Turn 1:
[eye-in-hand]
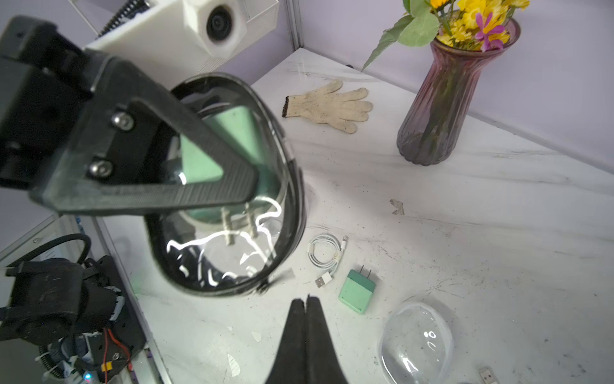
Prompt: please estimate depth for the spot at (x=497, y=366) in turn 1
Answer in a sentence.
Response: The depth is 27.3 cm.

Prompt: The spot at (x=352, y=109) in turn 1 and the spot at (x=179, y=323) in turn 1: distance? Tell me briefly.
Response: Roughly 53.6 cm.

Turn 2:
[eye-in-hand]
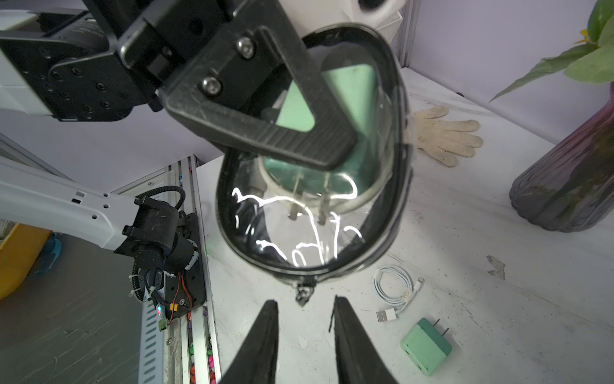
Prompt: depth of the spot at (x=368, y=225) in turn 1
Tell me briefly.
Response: 38.7 cm.

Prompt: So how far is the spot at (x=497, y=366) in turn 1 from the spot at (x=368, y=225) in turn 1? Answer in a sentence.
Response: They're about 22.8 cm apart.

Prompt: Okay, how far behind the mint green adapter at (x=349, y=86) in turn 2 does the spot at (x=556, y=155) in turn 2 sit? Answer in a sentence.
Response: My estimate is 20.9 cm.

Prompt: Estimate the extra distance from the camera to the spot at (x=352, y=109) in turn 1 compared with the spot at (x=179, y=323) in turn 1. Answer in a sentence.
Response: The spot at (x=352, y=109) in turn 1 sits 17.5 cm further back.

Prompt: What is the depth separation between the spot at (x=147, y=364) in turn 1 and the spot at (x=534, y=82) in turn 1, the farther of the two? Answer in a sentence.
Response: It's 5.5 cm deeper.

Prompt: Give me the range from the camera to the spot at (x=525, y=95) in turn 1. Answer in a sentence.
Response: It's roughly 40.9 cm from the lens.

